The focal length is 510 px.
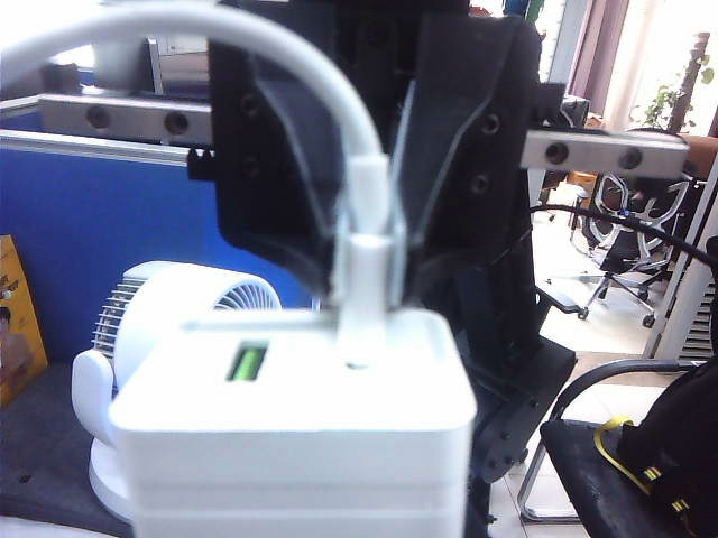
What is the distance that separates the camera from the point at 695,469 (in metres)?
0.99

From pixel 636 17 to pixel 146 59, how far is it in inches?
142.83

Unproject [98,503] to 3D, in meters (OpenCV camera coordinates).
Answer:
(-0.339, 0.293, 0.640)

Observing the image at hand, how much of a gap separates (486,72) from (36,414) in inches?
33.34

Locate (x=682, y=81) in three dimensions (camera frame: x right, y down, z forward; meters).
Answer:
(1.982, -1.196, 3.225)

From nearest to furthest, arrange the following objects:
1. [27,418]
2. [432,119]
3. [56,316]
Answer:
[432,119], [27,418], [56,316]

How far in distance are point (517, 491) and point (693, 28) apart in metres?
3.03

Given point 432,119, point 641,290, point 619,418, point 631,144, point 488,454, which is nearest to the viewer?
point 432,119

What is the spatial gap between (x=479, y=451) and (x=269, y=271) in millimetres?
549

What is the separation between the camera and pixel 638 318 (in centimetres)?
273.8

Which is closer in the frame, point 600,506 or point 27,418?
point 27,418

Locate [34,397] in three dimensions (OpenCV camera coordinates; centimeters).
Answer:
(-50.7, 19.3, 77.4)

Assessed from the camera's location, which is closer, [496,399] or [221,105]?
[221,105]

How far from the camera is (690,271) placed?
7.227 feet

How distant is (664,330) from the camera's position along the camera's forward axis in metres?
2.33

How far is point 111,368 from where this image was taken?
22.10 inches

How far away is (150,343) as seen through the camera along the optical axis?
544 millimetres

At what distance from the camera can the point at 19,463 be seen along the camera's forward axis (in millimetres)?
657

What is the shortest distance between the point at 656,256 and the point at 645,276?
18.9cm

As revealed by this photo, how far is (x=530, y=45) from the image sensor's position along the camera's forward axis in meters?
0.12

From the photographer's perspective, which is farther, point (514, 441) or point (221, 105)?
point (514, 441)

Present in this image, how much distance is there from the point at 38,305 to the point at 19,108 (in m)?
0.37

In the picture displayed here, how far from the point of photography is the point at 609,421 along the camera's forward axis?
1.30 m
